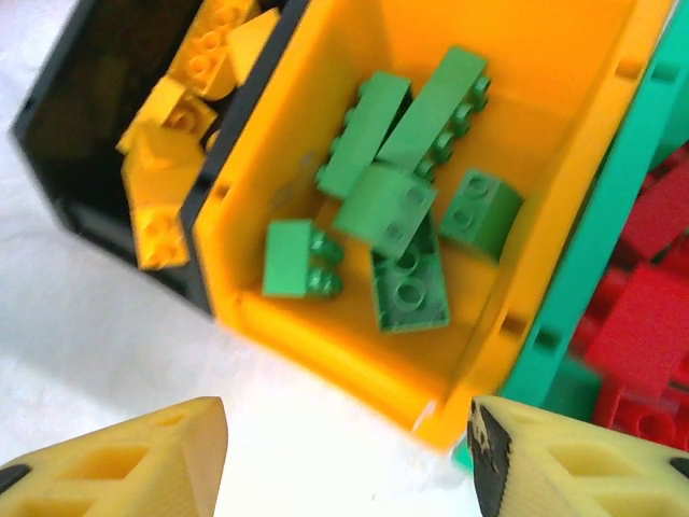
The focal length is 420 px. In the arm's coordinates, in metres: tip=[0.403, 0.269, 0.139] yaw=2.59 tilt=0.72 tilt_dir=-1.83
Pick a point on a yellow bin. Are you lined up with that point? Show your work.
Yellow bin: at (567, 59)
Spot straight below the gripper: (393, 391)
Error right in the picture ≈ 0.077 m
Error up in the picture ≈ 0.132 m
Picture right, in the arm's axes = (cos(yaw), sin(yaw)) = (cos(2.59), sin(2.59)) = (-0.852, 0.524)
Picture up, in the arm's axes = (-sin(yaw), cos(yaw)) = (-0.524, -0.852)
Move = error right × picture right + error up × picture up = 0.077 × (-0.852, 0.524) + 0.132 × (-0.524, -0.852) = (-0.135, -0.072) m
New position = tip + move = (0.403, 0.269) + (-0.135, -0.072) = (0.268, 0.197) m
Length of the move = √((-0.135)² + (-0.072)²) = 0.153 m
Lined up (within 0.02 m)? 0.153 ≥ 0.02, so no
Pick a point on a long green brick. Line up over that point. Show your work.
Long green brick: at (420, 144)
Spot straight below the gripper: (393, 391)
Error right in the picture ≈ 0.015 m
Error up in the picture ≈ 0.105 m
Picture right, in the arm's axes = (cos(yaw), sin(yaw)) = (cos(2.59), sin(2.59)) = (-0.852, 0.524)
Picture up, in the arm's axes = (-sin(yaw), cos(yaw)) = (-0.524, -0.852)
Move = error right × picture right + error up × picture up = 0.015 × (-0.852, 0.524) + 0.105 × (-0.524, -0.852) = (-0.068, -0.082) m
New position = tip + move = (0.403, 0.269) + (-0.068, -0.082) = (0.335, 0.187) m
Length of the move = √((-0.068)² + (-0.082)²) = 0.107 m
Lined up already (within 0.02 m)? 0.107 ≥ 0.02, so no
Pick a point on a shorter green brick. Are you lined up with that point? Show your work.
Shorter green brick: at (484, 207)
Spot straight below the gripper: (393, 391)
Error right in the picture ≈ 0.041 m
Error up in the picture ≈ 0.075 m
Picture right, in the arm's axes = (cos(yaw), sin(yaw)) = (cos(2.59), sin(2.59)) = (-0.852, 0.524)
Picture up, in the arm's axes = (-sin(yaw), cos(yaw)) = (-0.524, -0.852)
Move = error right × picture right + error up × picture up = 0.041 × (-0.852, 0.524) + 0.075 × (-0.524, -0.852) = (-0.074, -0.042) m
New position = tip + move = (0.403, 0.269) + (-0.074, -0.042) = (0.329, 0.227) m
Length of the move = √((-0.074)² + (-0.042)²) = 0.085 m
Lined up (within 0.02 m)? 0.085 ≥ 0.02, so no
